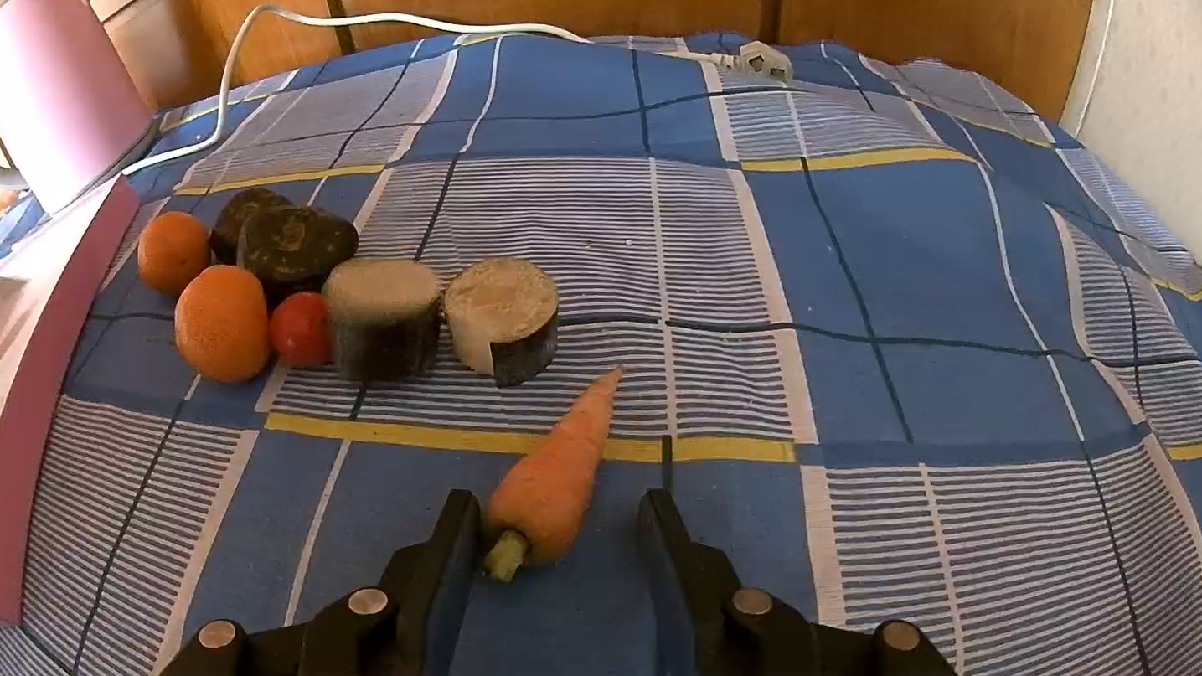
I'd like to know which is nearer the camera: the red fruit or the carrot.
carrot
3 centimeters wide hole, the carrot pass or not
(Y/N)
Y
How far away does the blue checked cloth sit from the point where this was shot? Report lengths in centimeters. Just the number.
14.1
